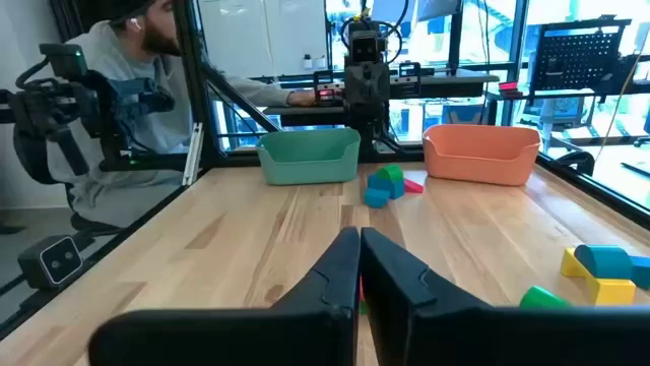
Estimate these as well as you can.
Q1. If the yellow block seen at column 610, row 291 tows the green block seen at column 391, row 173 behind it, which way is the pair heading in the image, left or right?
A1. right

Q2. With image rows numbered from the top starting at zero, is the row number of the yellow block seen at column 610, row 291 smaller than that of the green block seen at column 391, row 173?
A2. no

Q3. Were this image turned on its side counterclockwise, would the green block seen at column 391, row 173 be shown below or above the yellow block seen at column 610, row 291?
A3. below

